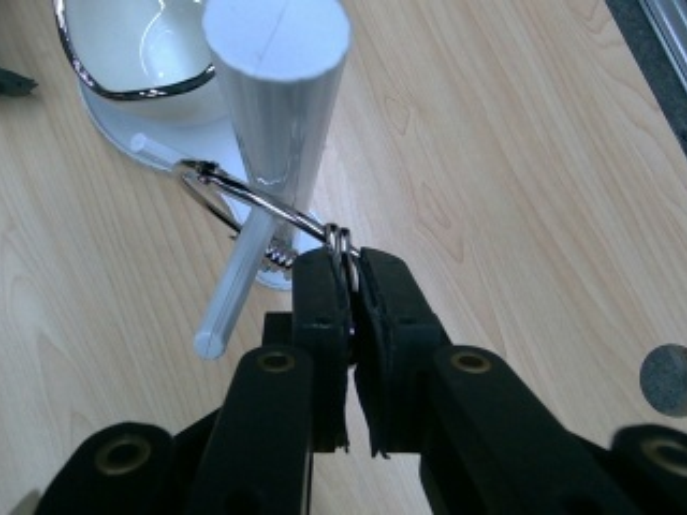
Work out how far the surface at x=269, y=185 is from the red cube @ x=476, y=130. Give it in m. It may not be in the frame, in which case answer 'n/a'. n/a
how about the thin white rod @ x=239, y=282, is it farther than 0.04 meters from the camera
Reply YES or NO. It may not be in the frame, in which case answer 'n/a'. YES
